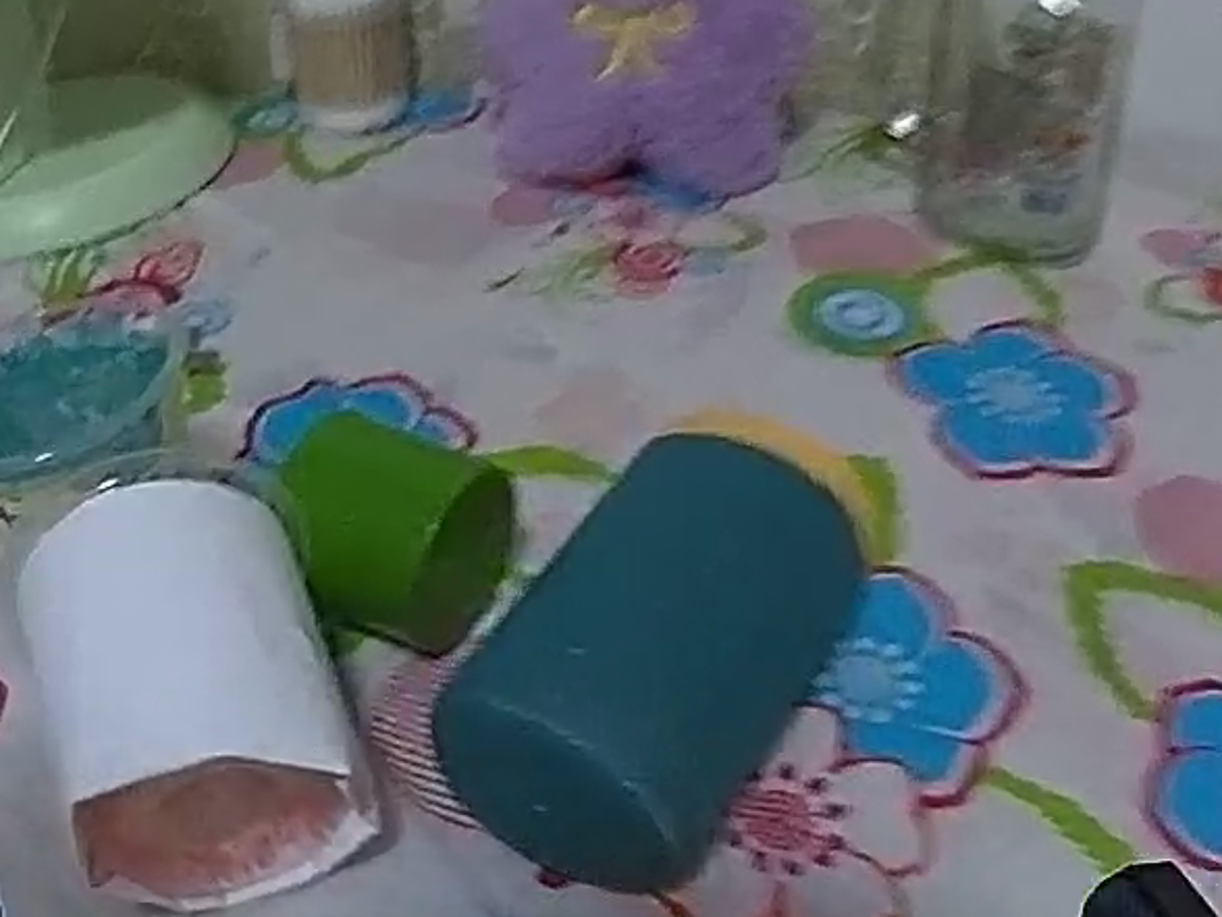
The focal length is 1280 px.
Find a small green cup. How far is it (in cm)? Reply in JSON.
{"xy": [397, 527], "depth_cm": 29.6}
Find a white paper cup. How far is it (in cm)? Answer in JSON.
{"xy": [200, 693], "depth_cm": 23.5}
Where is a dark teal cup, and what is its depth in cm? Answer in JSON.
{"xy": [657, 683], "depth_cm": 25.3}
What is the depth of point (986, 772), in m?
0.289
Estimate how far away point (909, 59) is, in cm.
57.1
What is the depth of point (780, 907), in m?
0.265
